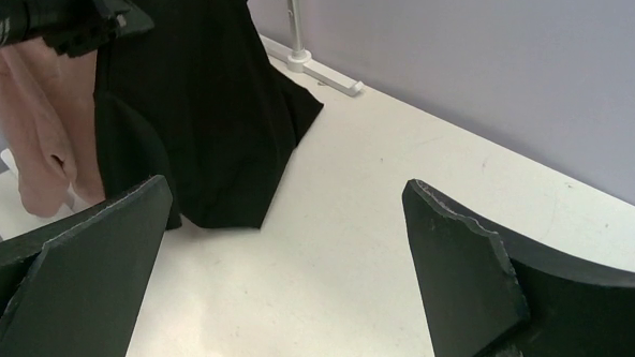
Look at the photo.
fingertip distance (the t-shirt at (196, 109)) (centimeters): 41
